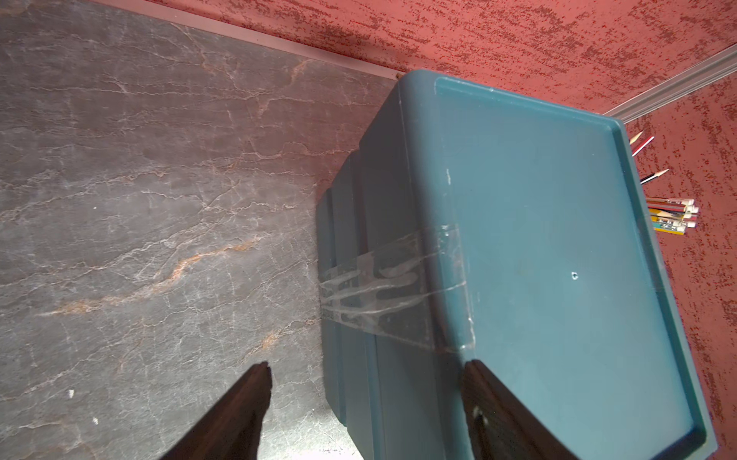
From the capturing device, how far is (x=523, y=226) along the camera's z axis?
13.4 cm

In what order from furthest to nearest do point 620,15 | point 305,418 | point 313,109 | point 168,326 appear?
point 620,15, point 313,109, point 305,418, point 168,326

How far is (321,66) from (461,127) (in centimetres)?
31.4

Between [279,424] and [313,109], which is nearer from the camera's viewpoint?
[279,424]

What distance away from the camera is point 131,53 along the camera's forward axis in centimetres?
28.4

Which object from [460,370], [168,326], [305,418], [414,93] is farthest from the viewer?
[305,418]

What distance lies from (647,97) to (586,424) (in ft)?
2.461

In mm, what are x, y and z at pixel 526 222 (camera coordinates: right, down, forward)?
(85, -3, 136)

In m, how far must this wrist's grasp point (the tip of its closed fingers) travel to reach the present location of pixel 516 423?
0.049

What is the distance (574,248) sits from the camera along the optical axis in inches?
5.77

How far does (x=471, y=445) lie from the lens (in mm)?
90

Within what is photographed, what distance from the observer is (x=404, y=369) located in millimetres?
124

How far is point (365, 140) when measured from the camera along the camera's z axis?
16.4 centimetres

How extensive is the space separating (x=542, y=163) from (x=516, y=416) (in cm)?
13.3

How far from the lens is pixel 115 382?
8.92 inches

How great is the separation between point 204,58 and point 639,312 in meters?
0.462

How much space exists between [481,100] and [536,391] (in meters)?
0.137

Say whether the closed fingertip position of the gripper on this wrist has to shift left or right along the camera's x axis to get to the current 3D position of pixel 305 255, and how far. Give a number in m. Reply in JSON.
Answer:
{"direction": "left", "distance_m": 0.072}

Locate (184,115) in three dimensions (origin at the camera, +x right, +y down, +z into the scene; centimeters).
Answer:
(-20.4, -11.8, 29.1)

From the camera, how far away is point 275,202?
309 millimetres

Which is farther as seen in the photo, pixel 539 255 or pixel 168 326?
pixel 168 326

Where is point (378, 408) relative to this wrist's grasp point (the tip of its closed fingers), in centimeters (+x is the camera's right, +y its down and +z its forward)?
(0.8, 5.0, 5.7)

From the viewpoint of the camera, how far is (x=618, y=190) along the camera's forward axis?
176 millimetres

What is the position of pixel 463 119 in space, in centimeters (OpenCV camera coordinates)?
(5.1, -5.2, 13.2)

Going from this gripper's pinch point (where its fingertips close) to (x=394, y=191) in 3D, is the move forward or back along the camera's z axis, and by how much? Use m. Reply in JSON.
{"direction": "forward", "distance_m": 0.036}

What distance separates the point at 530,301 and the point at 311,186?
10.46 inches

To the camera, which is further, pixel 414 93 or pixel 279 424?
pixel 279 424
